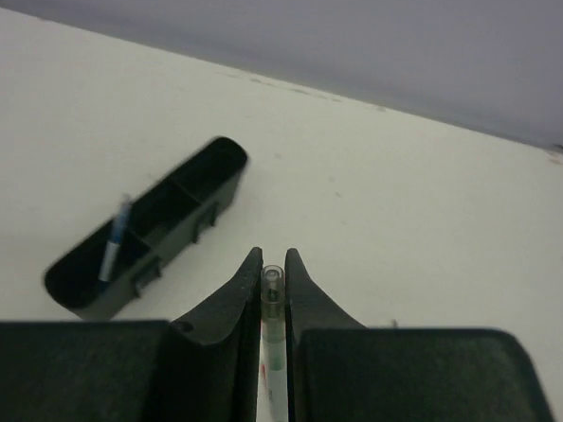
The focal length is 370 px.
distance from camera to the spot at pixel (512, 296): 56.3 centimetres
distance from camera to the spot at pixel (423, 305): 51.5 centimetres
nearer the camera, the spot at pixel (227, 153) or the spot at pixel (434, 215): the spot at pixel (227, 153)
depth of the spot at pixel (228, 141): 43.9 centimetres
